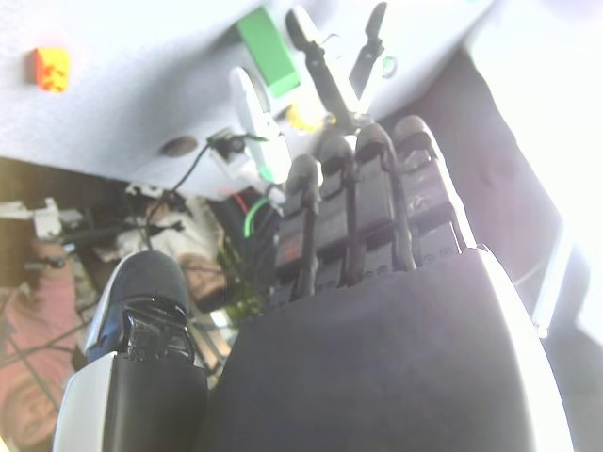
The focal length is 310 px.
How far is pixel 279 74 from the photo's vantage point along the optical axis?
0.891 feet

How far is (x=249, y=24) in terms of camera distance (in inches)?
10.68
